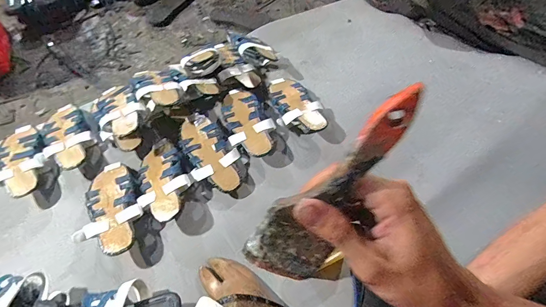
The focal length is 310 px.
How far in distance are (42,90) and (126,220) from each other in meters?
0.55

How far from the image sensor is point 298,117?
765mm

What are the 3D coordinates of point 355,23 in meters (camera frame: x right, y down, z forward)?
(0.273, -0.431, 1.023)

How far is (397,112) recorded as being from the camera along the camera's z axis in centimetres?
19.9

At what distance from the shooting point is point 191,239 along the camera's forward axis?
0.66 metres

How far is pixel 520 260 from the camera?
1.593 feet

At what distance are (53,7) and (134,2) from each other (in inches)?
9.85

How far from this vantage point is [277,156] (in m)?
0.76

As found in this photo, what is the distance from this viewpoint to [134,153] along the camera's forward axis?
0.77 m

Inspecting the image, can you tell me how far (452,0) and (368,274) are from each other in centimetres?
115.7

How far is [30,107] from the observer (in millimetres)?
861

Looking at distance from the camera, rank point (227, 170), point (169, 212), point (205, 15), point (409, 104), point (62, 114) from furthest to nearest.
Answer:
point (205, 15)
point (62, 114)
point (227, 170)
point (169, 212)
point (409, 104)

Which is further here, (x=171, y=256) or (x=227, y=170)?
(x=227, y=170)

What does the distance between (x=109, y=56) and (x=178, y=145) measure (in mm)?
457

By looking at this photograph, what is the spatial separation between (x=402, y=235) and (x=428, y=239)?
1.8cm

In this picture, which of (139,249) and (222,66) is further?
(222,66)

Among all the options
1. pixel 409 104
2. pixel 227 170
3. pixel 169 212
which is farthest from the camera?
pixel 227 170

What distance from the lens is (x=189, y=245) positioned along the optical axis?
65.8 centimetres

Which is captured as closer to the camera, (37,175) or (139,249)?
(139,249)

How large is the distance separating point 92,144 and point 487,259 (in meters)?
0.88

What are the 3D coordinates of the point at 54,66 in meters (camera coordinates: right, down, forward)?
(-0.665, -0.263, 0.936)

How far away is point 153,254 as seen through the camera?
0.64 metres

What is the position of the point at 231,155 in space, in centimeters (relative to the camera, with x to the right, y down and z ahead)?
(-9.6, 0.4, 72.1)
